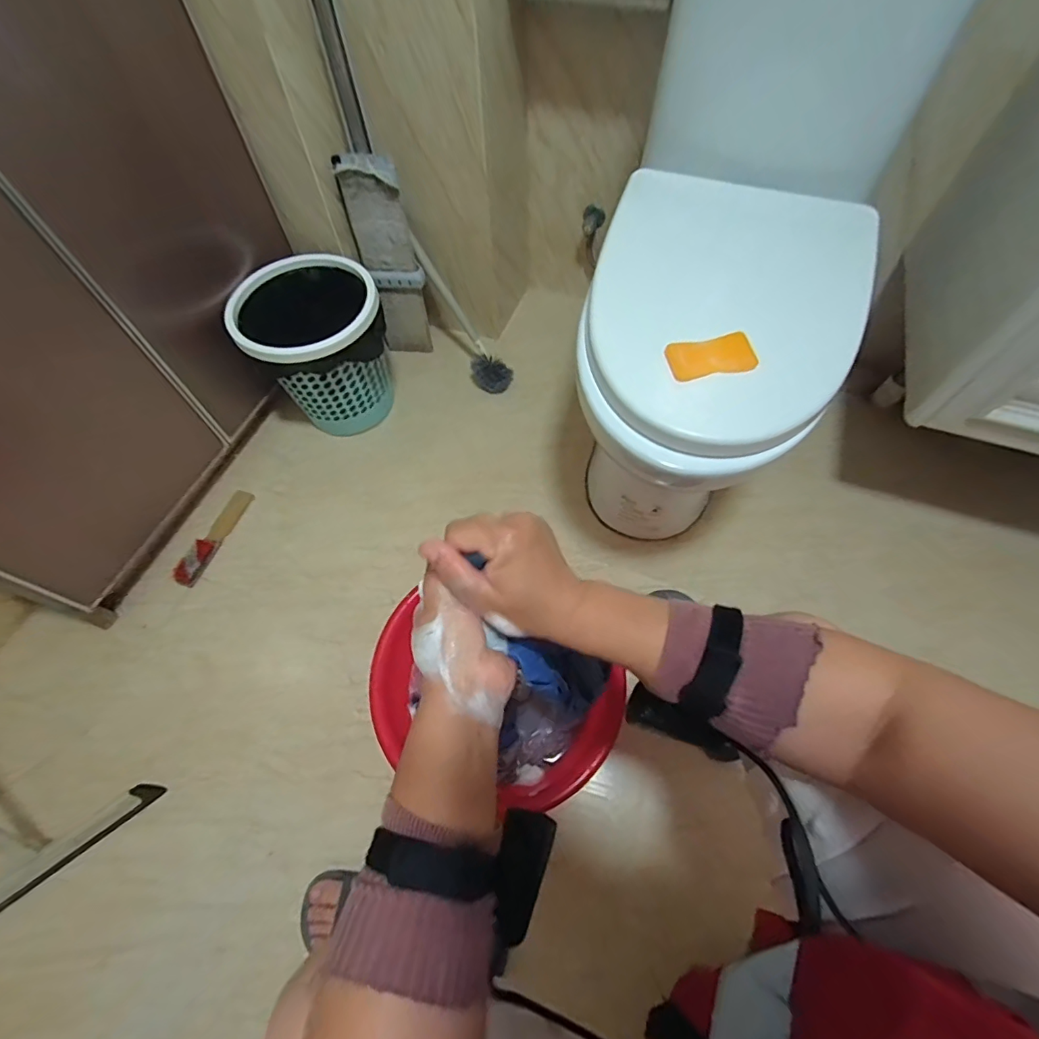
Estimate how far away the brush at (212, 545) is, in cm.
97.2
